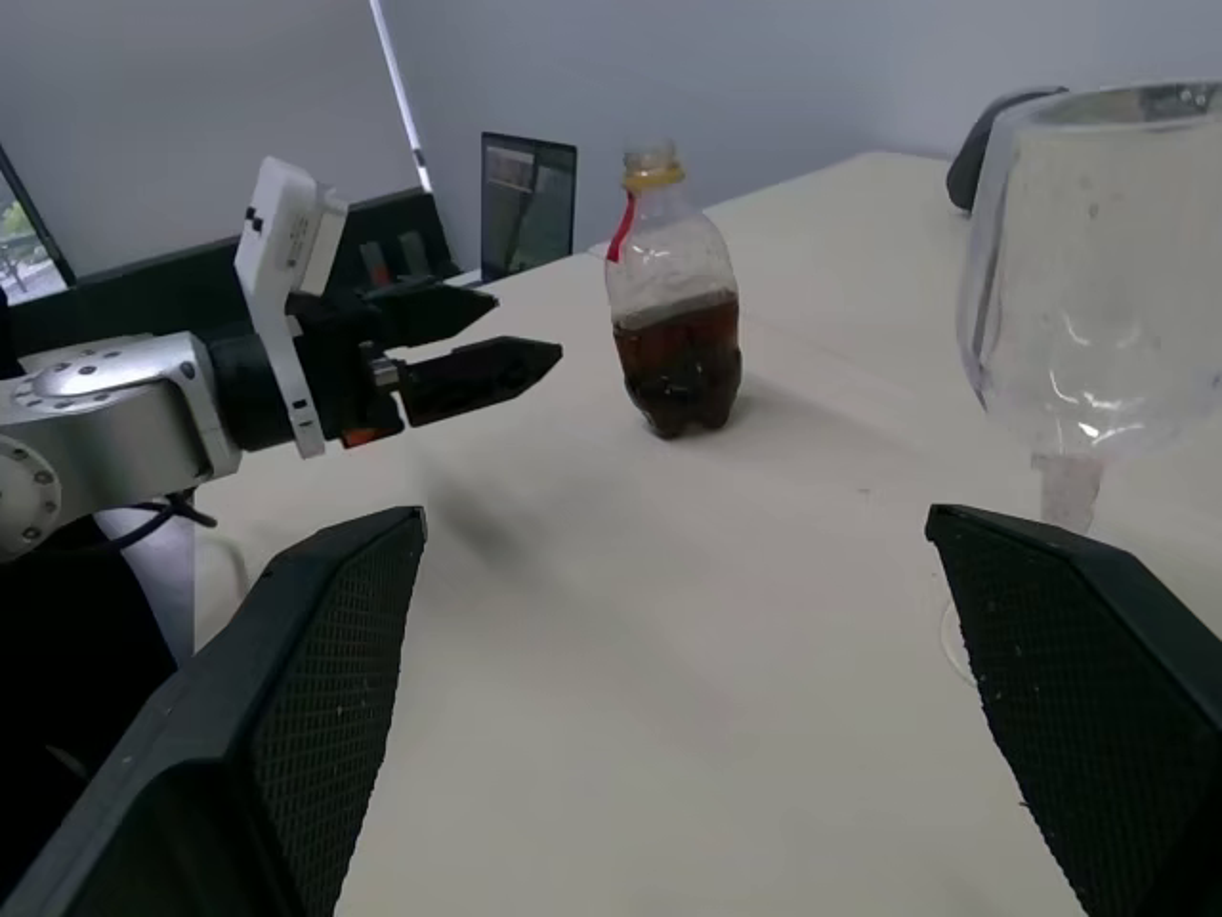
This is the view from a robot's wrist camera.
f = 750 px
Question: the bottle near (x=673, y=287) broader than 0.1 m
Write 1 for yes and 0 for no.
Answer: 0

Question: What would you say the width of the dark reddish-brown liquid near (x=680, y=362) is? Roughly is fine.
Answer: The real-world width of the dark reddish-brown liquid near (x=680, y=362) is close to 0.06 m.

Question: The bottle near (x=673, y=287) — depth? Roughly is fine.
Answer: In this image, the depth of the bottle near (x=673, y=287) is roughly 0.38 m.

